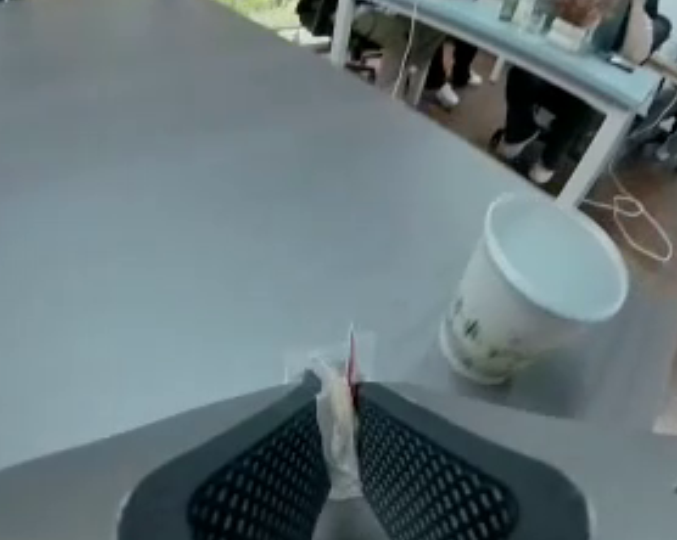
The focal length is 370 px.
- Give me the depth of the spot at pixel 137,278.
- 24.1cm
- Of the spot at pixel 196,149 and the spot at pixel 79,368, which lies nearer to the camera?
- the spot at pixel 79,368
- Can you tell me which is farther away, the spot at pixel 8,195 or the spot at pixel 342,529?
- the spot at pixel 8,195
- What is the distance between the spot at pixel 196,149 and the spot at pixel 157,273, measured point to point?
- 14.9cm
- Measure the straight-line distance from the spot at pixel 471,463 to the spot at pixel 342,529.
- 12.6cm
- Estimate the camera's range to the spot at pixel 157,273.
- 24.7cm
